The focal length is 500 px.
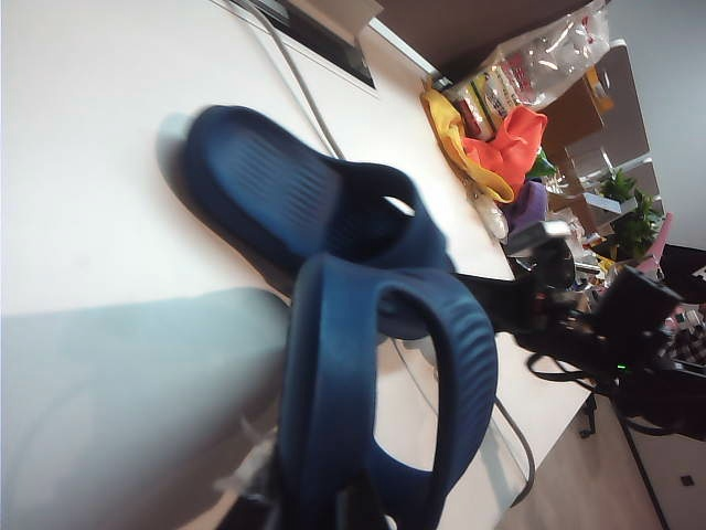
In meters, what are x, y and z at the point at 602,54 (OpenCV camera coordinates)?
(0.425, -0.374, 0.889)

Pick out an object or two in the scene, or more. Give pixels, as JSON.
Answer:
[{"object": "held slipper", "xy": [375, 420]}]

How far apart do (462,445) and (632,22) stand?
3388 mm

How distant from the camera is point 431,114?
2.767ft

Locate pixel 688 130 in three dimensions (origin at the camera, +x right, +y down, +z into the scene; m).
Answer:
(1.879, -0.779, 2.891)

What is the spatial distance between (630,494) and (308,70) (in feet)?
11.760

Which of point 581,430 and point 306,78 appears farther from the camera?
point 581,430

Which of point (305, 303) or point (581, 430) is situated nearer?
point (305, 303)

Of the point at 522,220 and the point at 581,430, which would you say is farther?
the point at 581,430

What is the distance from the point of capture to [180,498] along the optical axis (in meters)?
0.263

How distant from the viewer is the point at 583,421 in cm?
299.7

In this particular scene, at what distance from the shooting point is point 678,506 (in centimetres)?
338.4

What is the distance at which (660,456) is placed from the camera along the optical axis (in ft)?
11.341

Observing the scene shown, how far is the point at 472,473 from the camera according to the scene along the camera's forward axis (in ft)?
1.693

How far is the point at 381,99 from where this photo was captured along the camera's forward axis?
2.336ft

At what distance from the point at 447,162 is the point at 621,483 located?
3.132 meters

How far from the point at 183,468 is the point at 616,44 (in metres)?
1.108

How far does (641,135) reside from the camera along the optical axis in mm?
1550
